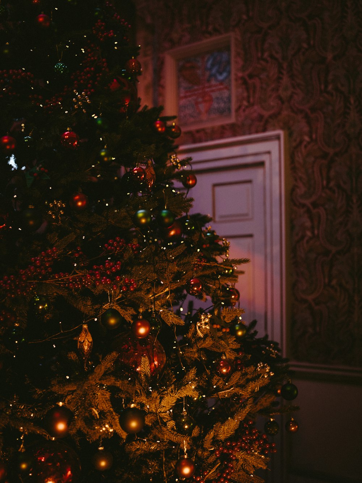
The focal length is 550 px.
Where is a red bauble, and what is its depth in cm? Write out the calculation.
Location: (137, 353)
Edges: (110, 348), (165, 359)
Size in pixels = sqrt((165 - 110)**2 + (359 - 348)**2) = 56 px
Physical size ~ 15.3 cm
Depth = focal length * physical size / size in pixels = 550 * 15.3 / 56 = 150.3 cm
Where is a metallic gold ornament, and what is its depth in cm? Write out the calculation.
Location: (85, 343)
Edges: (84, 323), (85, 368)
Size in pixels = sqrt((85 - 84)**2 + (368 - 323)**2) = 45 px
Physical size ~ 11.8 cm
Depth = focal length * physical size / size in pixels = 550 * 11.8 / 45 = 144.2 cm
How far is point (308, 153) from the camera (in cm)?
288.3
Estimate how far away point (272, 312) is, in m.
2.946
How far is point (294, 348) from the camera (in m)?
2.862
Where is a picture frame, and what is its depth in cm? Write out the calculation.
Location: (201, 83)
Edges: (192, 130), (208, 39)
Size in pixels = sqrt((208 - 192)**2 + (130 - 39)**2) = 92 px
Physical size ~ 56.3 cm
Depth = focal length * physical size / size in pixels = 550 * 56.3 / 92 = 336.6 cm
